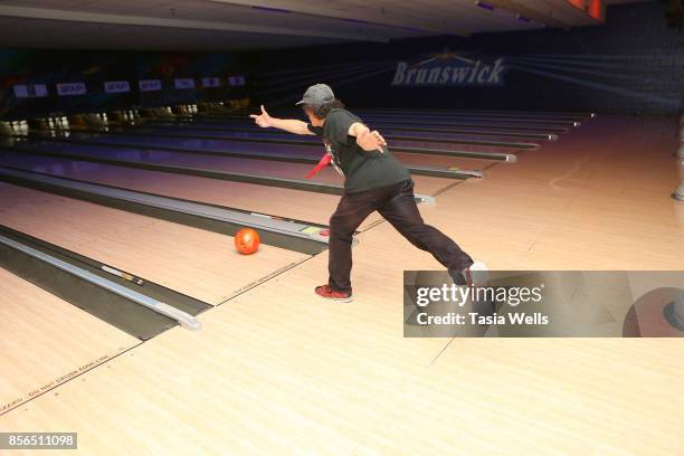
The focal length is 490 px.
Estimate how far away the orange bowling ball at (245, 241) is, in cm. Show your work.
Opposite edges: (246, 227), (246, 255)
Physical size ≈ 17.3 cm
Apparent size = 255 − 227 = 28 px
Depth = focal length × physical size ÷ apparent size = 490 × 17.3 ÷ 28 = 302.8 cm
